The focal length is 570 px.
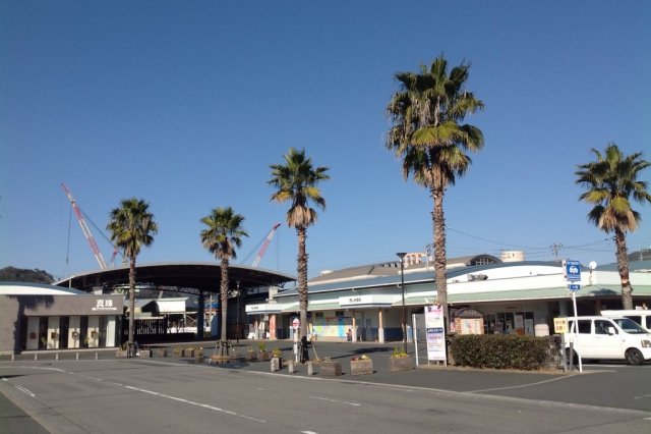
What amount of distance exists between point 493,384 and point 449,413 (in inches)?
215

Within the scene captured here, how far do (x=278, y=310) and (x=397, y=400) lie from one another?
5340 cm

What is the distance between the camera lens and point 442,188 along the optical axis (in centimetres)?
2486

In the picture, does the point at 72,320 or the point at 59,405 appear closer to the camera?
the point at 59,405

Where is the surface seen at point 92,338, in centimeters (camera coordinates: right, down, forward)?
(-2235, 1164, 5419)

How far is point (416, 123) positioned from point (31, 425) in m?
19.1

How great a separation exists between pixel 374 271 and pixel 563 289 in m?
42.4

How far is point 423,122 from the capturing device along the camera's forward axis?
24891mm

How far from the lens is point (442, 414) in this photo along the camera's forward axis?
12.4m

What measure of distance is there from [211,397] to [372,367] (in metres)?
11.0

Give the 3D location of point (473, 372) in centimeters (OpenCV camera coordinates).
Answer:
(546, 573, 2089)

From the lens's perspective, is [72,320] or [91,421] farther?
[72,320]

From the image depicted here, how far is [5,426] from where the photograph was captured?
483 inches

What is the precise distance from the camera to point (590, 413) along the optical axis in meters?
11.9

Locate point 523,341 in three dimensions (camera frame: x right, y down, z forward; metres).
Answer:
(6.98, 4.39, 19.95)

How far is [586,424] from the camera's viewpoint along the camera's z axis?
10.6 metres

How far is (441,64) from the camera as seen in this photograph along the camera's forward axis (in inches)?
973

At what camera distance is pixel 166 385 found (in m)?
21.0

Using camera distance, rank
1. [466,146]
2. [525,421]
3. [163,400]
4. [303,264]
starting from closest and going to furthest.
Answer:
[525,421] → [163,400] → [466,146] → [303,264]

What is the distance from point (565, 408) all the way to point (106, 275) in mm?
66079

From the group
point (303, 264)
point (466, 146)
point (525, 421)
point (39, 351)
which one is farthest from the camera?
point (39, 351)

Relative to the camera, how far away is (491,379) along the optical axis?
18.6 meters
